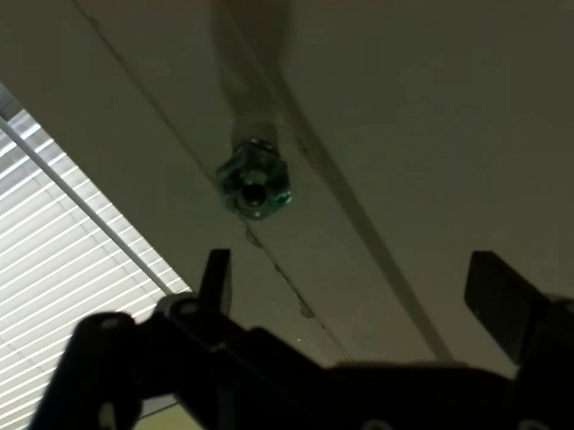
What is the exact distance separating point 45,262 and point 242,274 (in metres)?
0.487

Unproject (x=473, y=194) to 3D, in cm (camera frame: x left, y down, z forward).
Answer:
(-8.3, -0.9, 20.1)

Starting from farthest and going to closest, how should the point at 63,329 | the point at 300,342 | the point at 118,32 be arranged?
the point at 63,329, the point at 300,342, the point at 118,32

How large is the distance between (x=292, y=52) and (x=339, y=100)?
27 millimetres

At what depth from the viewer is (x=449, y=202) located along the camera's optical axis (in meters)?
0.203

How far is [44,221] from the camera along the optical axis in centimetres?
55.9

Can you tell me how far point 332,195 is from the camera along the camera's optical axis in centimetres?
19.8

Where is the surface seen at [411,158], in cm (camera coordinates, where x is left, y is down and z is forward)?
(-5.3, -2.4, 19.1)

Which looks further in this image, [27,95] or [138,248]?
[138,248]

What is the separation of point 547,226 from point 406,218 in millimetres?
66

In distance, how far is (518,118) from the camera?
18.4cm

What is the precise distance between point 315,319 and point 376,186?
0.083 meters

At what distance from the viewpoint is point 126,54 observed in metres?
0.165

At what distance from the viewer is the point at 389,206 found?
0.665ft

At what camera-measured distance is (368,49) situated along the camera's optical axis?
0.168 metres

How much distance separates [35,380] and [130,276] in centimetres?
28.5

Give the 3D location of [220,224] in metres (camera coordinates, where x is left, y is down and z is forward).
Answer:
(0.031, 0.004, 0.204)

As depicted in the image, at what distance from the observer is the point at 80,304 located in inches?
24.94

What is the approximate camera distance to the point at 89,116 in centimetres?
17.6

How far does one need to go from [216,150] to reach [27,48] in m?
0.081

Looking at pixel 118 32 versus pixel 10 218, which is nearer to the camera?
pixel 118 32

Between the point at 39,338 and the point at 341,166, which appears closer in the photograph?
the point at 341,166

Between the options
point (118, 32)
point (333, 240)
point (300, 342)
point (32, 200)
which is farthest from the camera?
point (32, 200)
